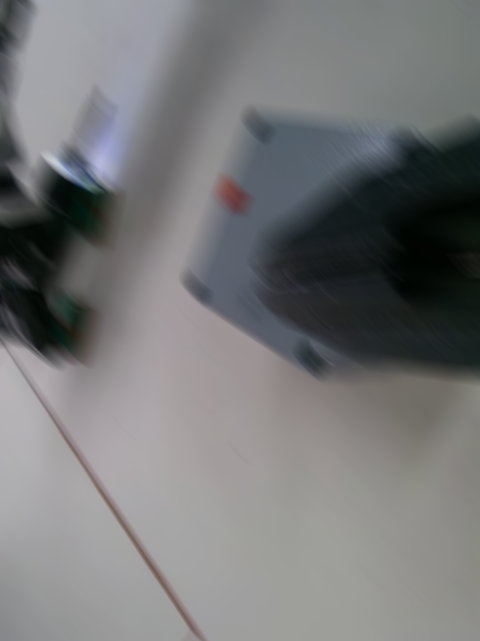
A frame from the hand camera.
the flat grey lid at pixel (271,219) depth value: 14 centimeters
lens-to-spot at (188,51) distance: 27 centimeters
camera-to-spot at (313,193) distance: 13 centimeters
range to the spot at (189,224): 25 centimeters
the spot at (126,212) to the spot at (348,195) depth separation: 23 centimeters
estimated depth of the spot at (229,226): 15 centimeters
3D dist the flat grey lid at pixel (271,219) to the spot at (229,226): 2 centimeters
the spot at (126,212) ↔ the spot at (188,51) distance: 12 centimeters
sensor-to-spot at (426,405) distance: 15 centimeters
